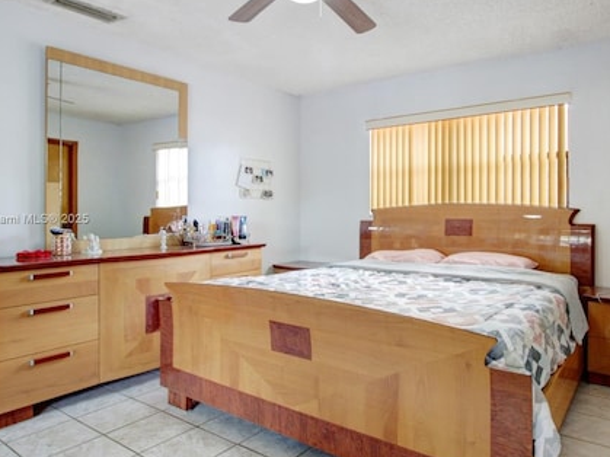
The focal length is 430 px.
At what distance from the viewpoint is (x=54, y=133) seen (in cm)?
322

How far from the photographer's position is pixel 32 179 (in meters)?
3.16

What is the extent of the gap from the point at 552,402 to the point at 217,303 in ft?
5.62

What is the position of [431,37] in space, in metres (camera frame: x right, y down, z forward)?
(0.98, -1.47, 3.15)

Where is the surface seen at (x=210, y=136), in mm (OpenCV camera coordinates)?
(-847, -866, 4164)

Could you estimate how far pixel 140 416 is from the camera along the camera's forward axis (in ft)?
8.63

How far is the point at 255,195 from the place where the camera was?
4593 mm

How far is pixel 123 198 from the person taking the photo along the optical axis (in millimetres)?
3545

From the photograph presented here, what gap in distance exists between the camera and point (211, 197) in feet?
13.8

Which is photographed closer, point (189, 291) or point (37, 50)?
point (189, 291)

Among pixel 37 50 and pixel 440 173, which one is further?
pixel 440 173

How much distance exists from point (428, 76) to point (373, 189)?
1243 millimetres

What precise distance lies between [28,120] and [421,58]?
297 centimetres

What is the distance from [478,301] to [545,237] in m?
1.51

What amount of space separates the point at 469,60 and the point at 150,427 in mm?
3596

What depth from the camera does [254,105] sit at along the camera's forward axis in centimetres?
454

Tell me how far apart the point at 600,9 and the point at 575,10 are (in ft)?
0.50

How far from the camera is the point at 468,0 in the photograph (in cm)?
255

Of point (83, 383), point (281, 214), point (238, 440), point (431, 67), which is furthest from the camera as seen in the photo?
point (281, 214)

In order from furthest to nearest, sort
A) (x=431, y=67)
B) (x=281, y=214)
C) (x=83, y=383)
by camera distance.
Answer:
1. (x=281, y=214)
2. (x=431, y=67)
3. (x=83, y=383)

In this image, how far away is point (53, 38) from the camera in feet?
10.5

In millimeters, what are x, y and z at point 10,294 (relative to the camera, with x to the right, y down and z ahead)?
(-1548, 352, 2584)

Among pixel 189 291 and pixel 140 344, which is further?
pixel 140 344
